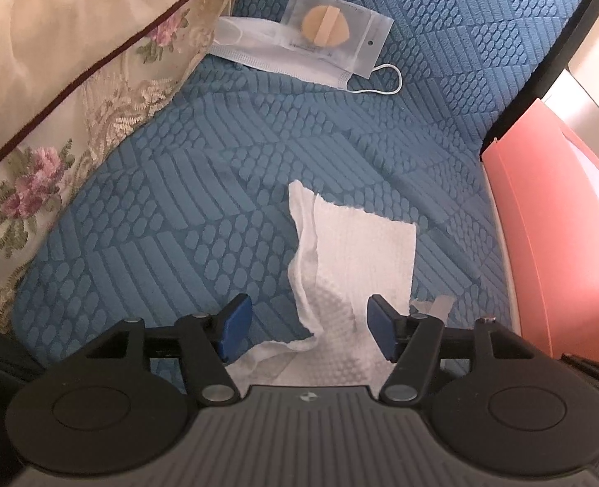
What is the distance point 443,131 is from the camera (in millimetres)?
344

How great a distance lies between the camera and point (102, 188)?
17.0cm

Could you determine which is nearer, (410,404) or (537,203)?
(410,404)

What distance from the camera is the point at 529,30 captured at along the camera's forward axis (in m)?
0.211

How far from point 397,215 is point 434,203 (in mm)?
52

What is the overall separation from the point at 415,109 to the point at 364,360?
308 mm

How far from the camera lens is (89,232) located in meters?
0.154

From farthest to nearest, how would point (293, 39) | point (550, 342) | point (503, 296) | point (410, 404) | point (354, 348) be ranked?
point (293, 39) > point (503, 296) > point (550, 342) > point (354, 348) > point (410, 404)

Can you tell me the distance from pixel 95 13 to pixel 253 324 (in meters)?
0.188

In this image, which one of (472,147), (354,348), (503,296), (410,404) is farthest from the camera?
(472,147)

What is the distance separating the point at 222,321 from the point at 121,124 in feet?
0.563

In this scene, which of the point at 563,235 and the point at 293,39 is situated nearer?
the point at 563,235

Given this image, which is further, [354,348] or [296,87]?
[296,87]

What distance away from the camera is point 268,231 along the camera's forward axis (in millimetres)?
195

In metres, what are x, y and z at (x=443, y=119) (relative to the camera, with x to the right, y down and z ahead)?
(0.183, -0.156, 0.340)

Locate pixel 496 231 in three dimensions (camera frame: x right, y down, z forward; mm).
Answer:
(214, -11, 287)

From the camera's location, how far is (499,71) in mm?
267

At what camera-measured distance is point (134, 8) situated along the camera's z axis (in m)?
0.122

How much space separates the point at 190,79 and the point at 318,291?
0.217 metres

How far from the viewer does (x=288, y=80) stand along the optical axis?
278 mm

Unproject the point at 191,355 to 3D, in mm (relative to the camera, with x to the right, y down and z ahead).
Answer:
(-30, 31, 77)

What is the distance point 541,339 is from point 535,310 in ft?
0.097

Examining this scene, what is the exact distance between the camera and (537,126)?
0.846 ft
